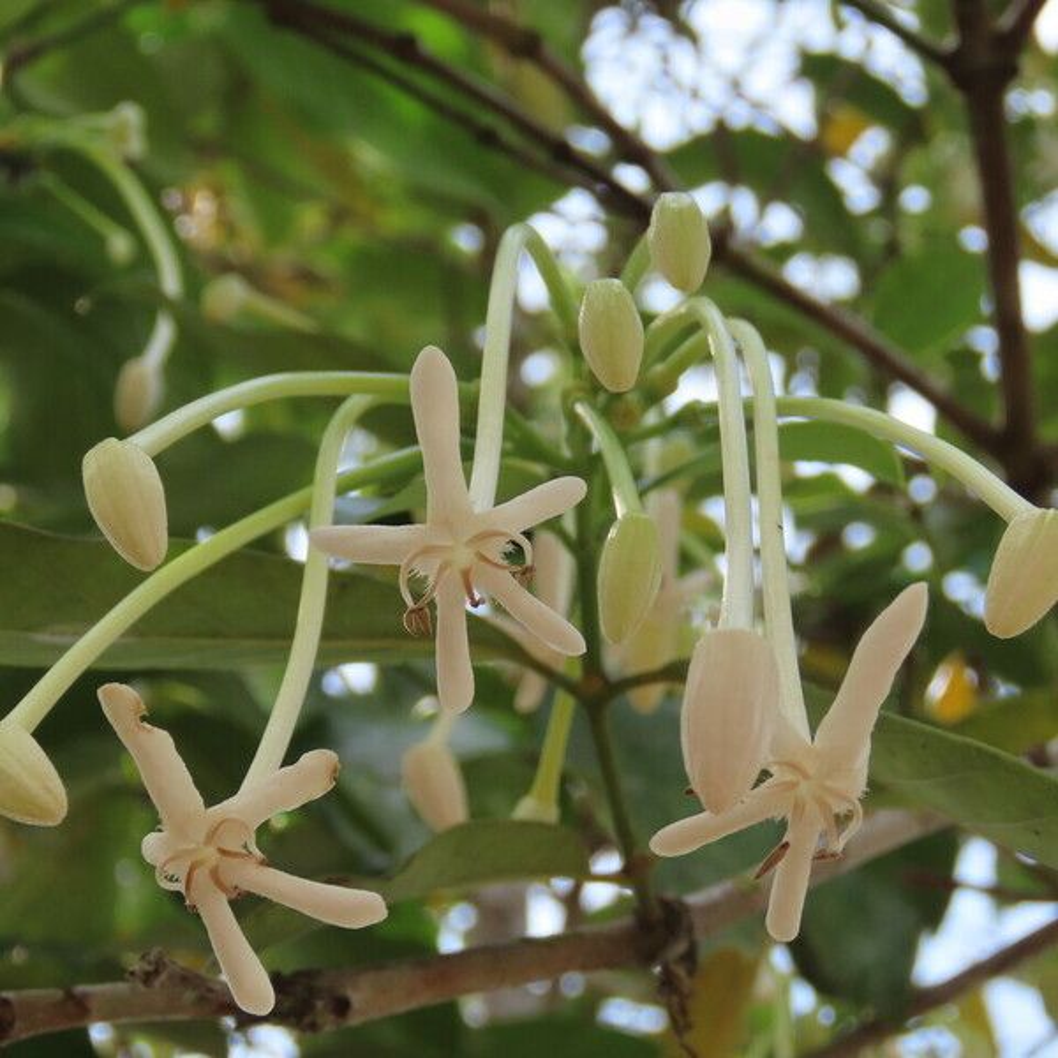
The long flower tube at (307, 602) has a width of 0.2 cm.
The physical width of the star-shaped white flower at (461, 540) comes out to 2.0 cm.
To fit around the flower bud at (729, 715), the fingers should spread 0.7 cm.
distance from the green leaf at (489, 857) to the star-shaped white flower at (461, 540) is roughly 5.5 cm
